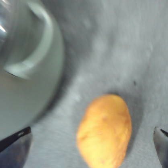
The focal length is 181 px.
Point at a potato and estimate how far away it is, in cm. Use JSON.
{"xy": [103, 133], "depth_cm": 19.7}
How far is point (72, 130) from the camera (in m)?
0.273
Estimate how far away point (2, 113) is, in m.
0.204
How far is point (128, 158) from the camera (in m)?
0.244
